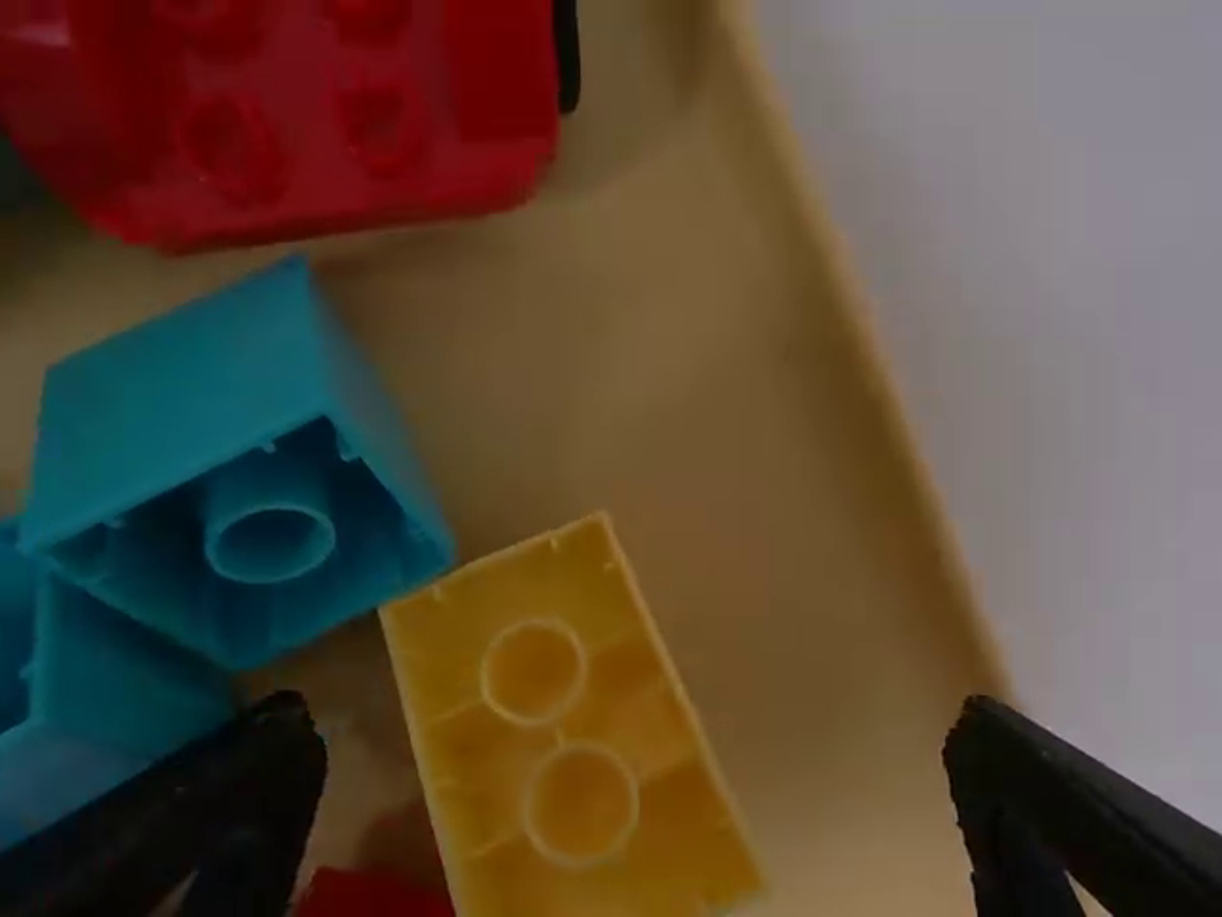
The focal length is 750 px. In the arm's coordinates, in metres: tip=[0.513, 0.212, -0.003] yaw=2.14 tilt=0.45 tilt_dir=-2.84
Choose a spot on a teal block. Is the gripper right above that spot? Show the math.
Teal block: at (193, 402)
Spot straight below the gripper: (631, 736)
Error right in the image ≈ -0.047 m
Error up in the image ≈ 0.042 m
Image right, in the arm's axes = (cos(yaw), sin(yaw)) = (cos(2.14), sin(2.14)) = (-0.539, 0.842)
Image up, in the arm's axes = (-sin(yaw), cos(yaw)) = (-0.842, -0.539)
Move = error right * image right + error up * image up = -0.047 * (-0.539, 0.842) + 0.042 * (-0.842, -0.539) = (-0.010, -0.062) m
Goal = tip + move = (0.513, 0.212) + (-0.010, -0.062) = (0.503, 0.150) m
Distance to move = sqrt((-0.010)^2 + (-0.062)^2) = 0.063 m
Lined up (within 0.02 m)? 0.063 >= 0.02, so no
